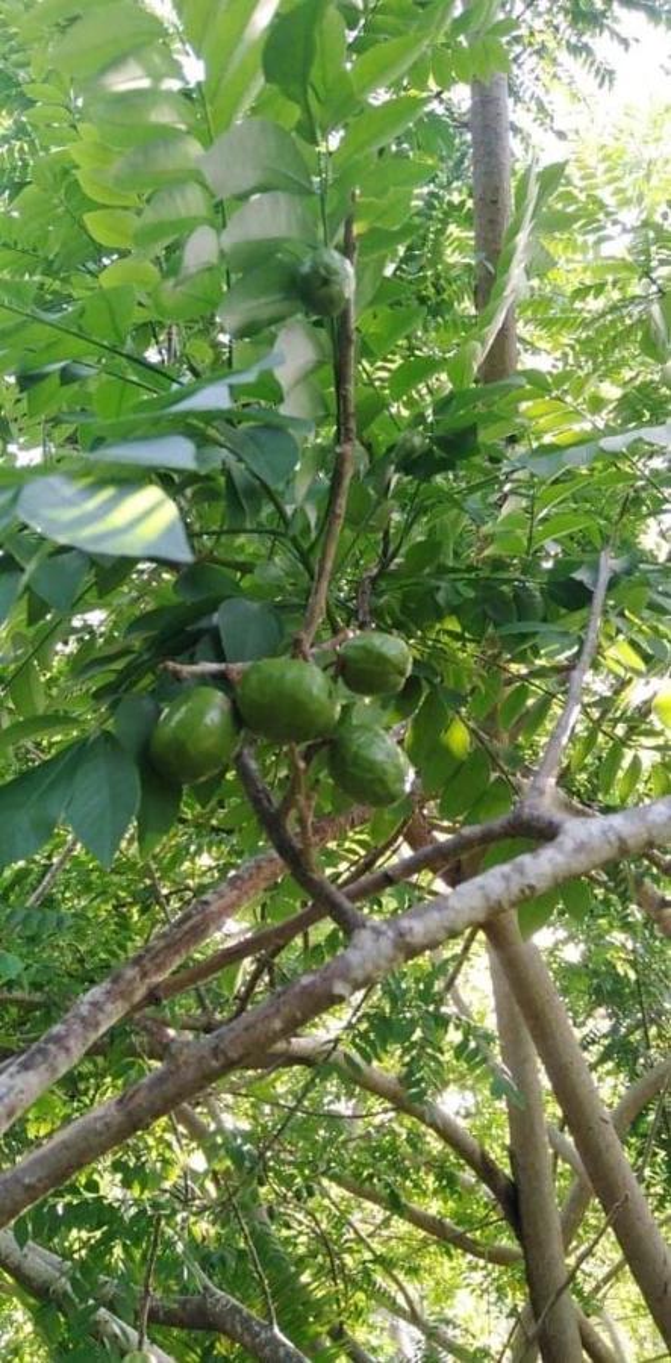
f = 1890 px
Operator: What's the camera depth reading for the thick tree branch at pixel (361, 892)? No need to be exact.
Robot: Estimated at 5 ft.
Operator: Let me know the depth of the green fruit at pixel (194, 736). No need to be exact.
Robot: That's 4 ft.
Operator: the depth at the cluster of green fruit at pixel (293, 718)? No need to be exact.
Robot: The depth is 4 ft.
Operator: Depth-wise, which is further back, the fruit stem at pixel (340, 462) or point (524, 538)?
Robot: Point (524, 538) sits farther back.
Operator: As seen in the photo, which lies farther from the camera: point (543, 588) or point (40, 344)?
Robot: That's point (543, 588).
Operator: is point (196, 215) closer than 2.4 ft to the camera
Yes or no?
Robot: No
